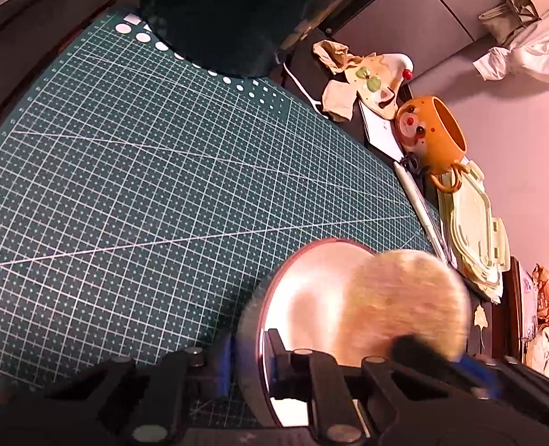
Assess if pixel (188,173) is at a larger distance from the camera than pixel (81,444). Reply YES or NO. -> YES
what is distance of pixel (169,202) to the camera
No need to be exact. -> 193 millimeters
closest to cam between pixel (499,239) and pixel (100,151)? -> Pixel (100,151)
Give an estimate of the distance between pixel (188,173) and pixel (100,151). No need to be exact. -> 59 millimeters
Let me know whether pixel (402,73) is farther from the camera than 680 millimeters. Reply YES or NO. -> NO
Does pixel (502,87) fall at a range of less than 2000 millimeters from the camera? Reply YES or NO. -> YES
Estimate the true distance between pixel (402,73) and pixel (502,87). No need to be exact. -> 1335 millimeters
